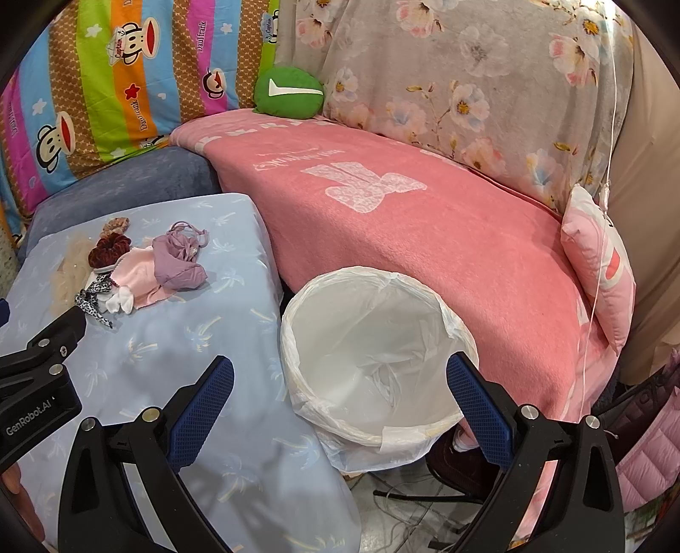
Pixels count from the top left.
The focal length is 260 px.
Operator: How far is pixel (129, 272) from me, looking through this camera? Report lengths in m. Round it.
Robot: 0.28
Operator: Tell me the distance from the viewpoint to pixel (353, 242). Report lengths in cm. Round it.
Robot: 44
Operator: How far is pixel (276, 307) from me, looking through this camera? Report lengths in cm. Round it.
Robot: 34
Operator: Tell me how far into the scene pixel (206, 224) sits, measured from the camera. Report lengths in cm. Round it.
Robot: 44
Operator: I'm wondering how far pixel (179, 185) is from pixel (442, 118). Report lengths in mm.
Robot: 934
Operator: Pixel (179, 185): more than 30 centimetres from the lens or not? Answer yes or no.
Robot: Yes
